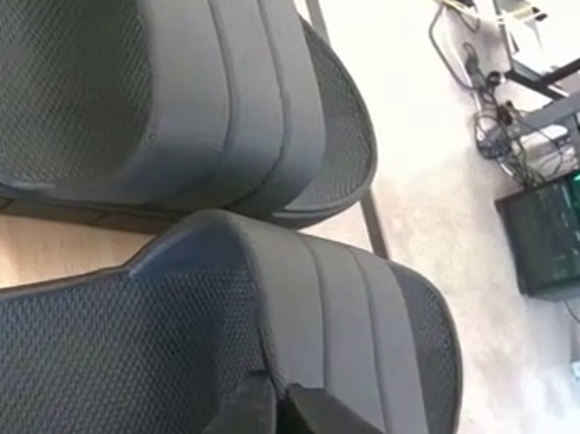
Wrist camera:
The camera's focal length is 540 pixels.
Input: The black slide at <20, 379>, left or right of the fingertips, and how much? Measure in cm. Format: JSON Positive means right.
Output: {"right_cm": -5.2}
